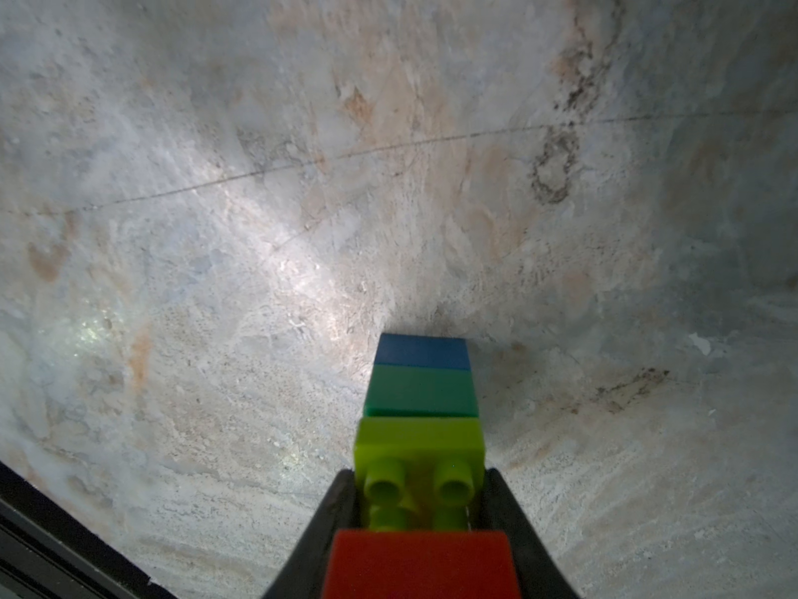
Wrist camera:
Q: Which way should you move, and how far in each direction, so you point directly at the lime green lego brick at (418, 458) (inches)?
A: right: 0.1 inches, up: 0.8 inches
